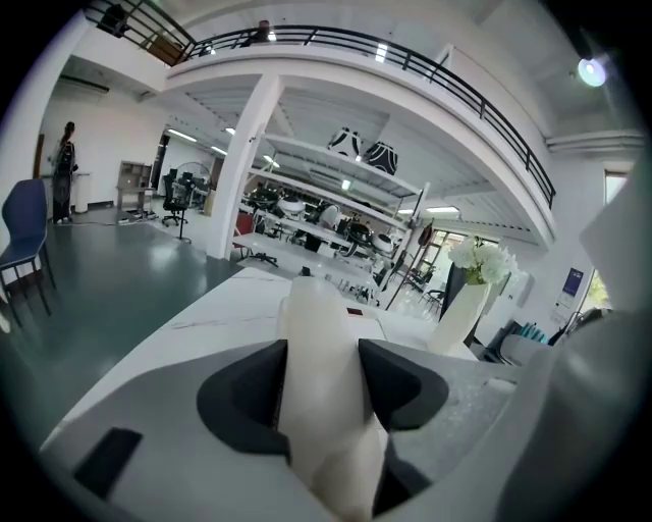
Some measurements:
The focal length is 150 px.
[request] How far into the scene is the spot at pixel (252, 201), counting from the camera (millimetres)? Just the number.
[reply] 1534
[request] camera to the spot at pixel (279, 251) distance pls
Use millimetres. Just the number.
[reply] 1873
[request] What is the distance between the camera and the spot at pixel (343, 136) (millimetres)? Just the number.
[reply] 1385
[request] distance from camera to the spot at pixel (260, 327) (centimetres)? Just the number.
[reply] 22.7
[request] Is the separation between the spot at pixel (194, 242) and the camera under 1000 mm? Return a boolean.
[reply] False
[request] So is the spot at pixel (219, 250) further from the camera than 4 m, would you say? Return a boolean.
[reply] False
